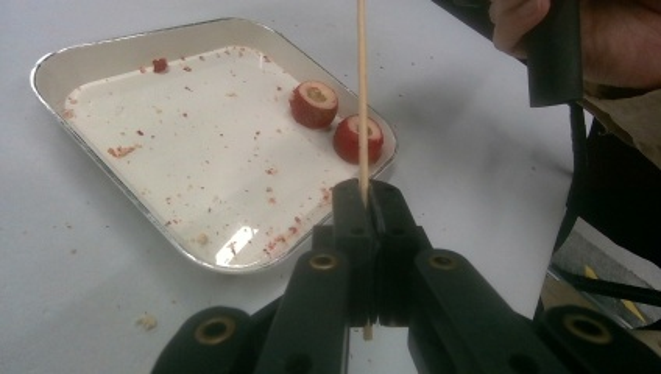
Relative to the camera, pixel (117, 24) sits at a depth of 215 mm.
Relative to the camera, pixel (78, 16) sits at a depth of 207 mm.
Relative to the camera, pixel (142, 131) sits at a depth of 170 mm.
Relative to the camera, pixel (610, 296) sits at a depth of 1147 mm.
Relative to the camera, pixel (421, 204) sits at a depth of 214 mm.
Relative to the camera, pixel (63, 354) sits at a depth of 110 mm.
